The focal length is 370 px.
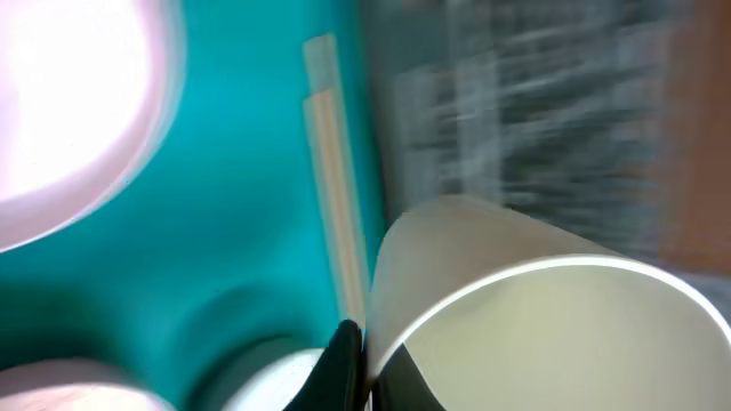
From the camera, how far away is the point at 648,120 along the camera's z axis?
538 millimetres

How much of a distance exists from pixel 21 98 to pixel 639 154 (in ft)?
2.245

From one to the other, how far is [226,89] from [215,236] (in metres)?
0.089

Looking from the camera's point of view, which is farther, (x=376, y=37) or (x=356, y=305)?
(x=356, y=305)

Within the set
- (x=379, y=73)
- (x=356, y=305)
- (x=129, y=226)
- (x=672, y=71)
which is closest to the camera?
(x=129, y=226)

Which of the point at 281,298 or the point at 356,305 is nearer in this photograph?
the point at 281,298

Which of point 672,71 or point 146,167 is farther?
point 672,71

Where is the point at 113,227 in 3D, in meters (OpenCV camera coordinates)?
(-0.133, 0.011, 0.193)

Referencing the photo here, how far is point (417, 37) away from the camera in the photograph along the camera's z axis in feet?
0.751

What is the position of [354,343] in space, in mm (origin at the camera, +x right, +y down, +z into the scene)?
(-3, 29, 79)

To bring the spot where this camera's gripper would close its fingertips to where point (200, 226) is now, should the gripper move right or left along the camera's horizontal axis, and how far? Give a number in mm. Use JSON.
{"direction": "left", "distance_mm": 99}

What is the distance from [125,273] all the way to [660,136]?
0.692 m

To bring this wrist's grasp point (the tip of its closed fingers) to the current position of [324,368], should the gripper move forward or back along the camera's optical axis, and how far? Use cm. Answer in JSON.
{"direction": "back", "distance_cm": 2.8}

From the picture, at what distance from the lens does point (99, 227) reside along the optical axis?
189 millimetres

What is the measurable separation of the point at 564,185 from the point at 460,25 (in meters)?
0.365

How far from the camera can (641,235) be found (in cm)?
59.7

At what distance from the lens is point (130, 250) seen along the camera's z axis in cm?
20.0

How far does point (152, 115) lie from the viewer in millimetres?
182

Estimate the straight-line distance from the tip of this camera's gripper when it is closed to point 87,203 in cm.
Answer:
14.9

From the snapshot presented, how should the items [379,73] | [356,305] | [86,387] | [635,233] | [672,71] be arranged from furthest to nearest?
[635,233], [672,71], [356,305], [379,73], [86,387]

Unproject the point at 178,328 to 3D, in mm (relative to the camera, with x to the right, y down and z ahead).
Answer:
(-114, 74, 224)

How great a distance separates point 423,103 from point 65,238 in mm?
213

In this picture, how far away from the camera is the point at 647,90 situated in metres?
0.525

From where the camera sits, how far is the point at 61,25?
0.164 metres

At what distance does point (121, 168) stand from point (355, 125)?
0.152m

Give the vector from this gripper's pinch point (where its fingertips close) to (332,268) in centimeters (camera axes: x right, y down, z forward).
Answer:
(-2.6, 1.5, 19.7)

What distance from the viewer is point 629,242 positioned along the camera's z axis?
0.592 m
